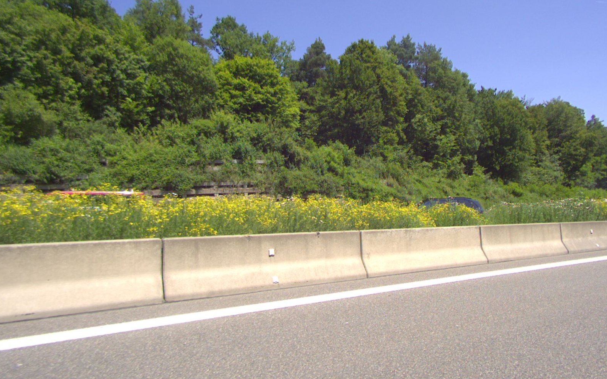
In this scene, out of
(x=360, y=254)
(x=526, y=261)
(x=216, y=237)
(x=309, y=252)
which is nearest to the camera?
(x=216, y=237)

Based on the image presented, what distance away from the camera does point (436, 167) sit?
48.2 m

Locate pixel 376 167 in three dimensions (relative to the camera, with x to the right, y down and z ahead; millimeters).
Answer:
(7854, -2285, 40484)

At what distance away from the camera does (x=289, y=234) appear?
6340mm

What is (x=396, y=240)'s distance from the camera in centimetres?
748

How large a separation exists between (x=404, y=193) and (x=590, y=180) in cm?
5497

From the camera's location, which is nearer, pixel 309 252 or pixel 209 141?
pixel 309 252

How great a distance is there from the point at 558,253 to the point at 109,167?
83.3 ft

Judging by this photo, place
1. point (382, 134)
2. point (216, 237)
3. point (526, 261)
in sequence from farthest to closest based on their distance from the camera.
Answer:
point (382, 134)
point (526, 261)
point (216, 237)

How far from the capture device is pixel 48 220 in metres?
5.22

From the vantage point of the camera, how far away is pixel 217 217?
6.37 metres

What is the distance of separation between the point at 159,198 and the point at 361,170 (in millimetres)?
32809

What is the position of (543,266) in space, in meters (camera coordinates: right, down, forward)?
(5.10, 1.57, 7.88)

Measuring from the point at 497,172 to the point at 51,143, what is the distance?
55189 millimetres

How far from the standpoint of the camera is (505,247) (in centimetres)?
906

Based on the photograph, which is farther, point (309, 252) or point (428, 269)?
point (428, 269)

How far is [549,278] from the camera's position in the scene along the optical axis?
6635 mm

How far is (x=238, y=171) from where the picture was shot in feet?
99.7

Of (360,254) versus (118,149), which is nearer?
(360,254)

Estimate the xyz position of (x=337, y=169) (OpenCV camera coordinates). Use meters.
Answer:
(3.23, -1.81, 35.89)

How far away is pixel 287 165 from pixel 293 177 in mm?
1525

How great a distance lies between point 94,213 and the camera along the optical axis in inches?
232

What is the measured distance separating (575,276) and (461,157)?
55.6 meters
